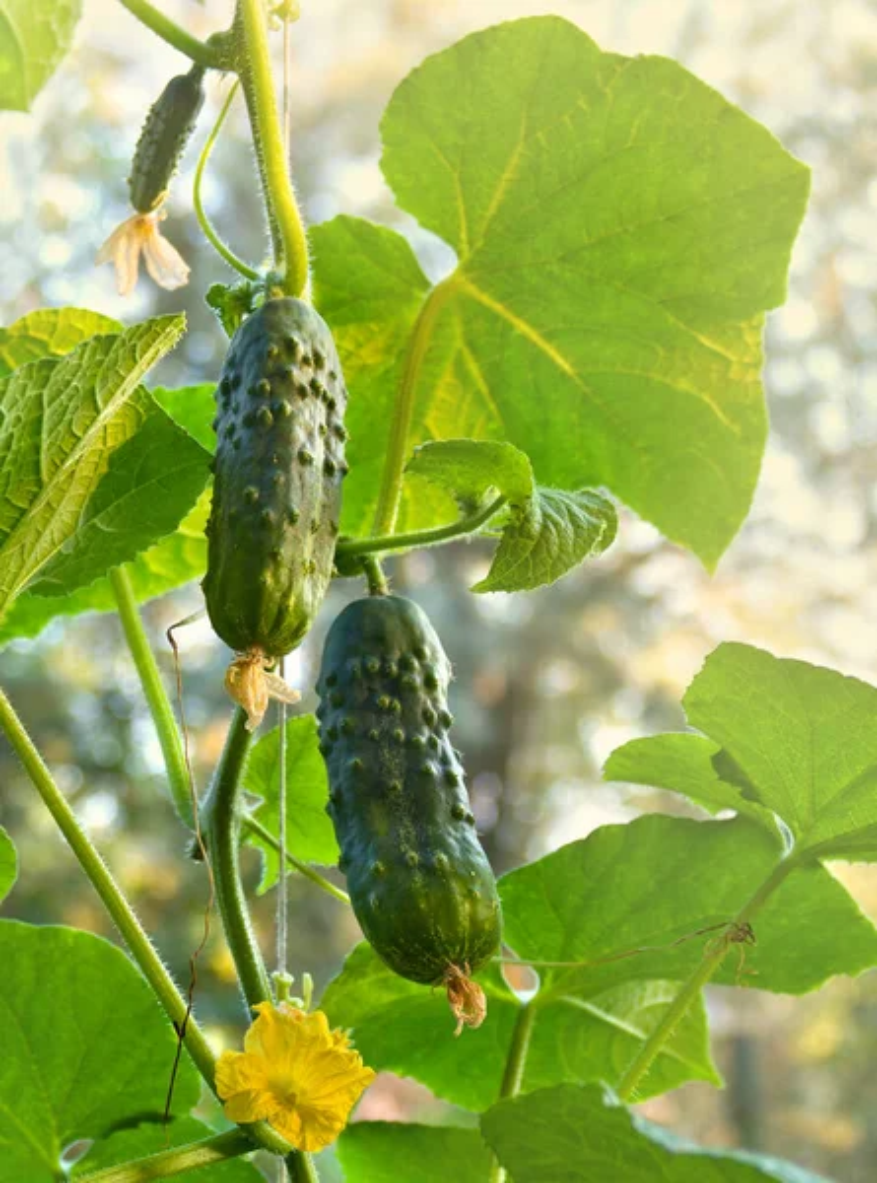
Estimate the distance between the camera and the green stem @ (229, 862). I need it in cm. Tell me briefly. Maybe 50.2 centimetres.
Distance of the vine stem @ (154, 693) from camera < 100 centimetres? Yes
Can you tell how far the small leaf @ (131, 505) is from the camera (cm)? Tell me briefly. It's about 55.1 centimetres away.
